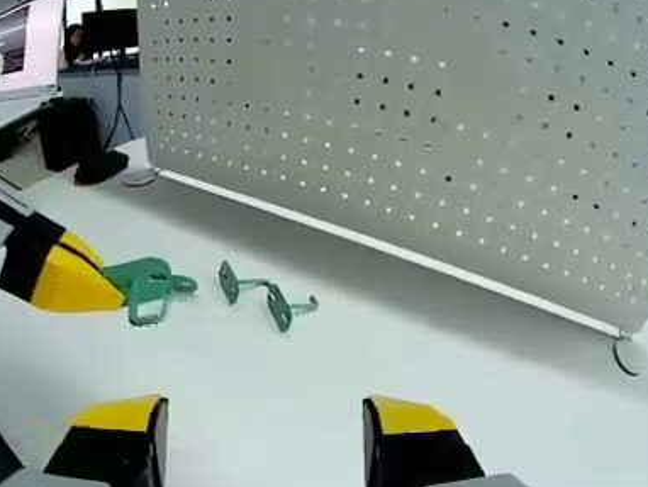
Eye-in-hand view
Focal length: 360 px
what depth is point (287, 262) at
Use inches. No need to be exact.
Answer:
Approximately 14 in
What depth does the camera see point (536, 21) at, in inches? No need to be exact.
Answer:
Approximately 9 in
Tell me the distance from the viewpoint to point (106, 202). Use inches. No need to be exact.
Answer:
Approximately 16 in
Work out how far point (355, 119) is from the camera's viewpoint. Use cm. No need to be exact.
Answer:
Approximately 34 cm
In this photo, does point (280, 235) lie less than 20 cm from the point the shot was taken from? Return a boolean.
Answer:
False
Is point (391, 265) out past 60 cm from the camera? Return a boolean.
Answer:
False
